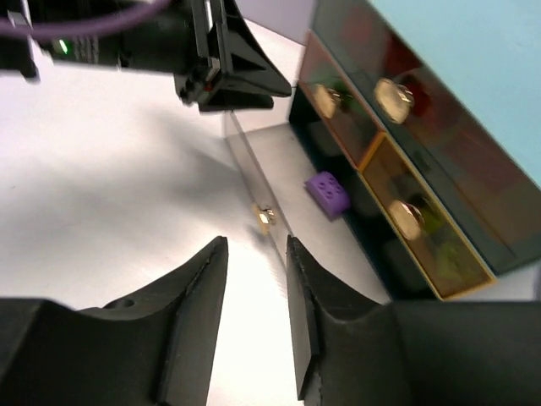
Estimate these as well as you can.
The purple lego, relative to the gripper: left side or right side?
Answer: right
Which way should I jog the tool to line it up with the drawer at pixel (450, 262), left or right?
Answer: right
